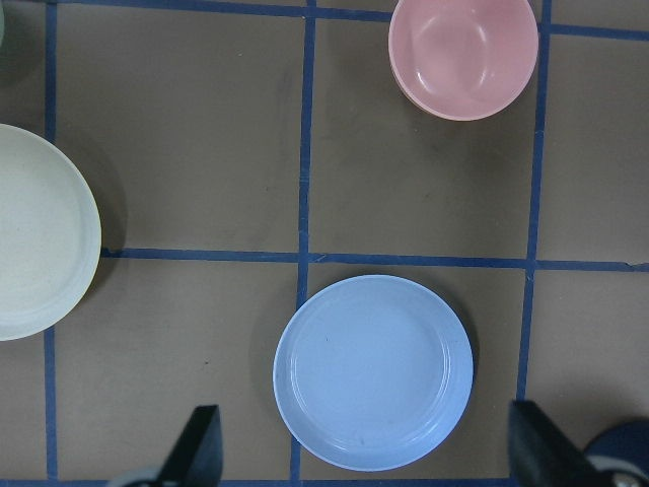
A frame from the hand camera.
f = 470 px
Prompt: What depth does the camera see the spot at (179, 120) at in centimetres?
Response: Approx. 46.0 cm

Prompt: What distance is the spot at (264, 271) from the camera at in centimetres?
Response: Approx. 47.8 cm

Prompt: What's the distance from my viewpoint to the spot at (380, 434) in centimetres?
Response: Approx. 49.7 cm

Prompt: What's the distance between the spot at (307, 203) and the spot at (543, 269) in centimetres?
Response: Approx. 26.0 cm

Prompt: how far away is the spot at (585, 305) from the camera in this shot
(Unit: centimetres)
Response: Approx. 50.6 cm

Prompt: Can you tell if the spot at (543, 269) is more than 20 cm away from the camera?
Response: Yep

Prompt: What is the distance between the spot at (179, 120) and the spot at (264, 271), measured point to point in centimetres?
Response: Approx. 17.1 cm

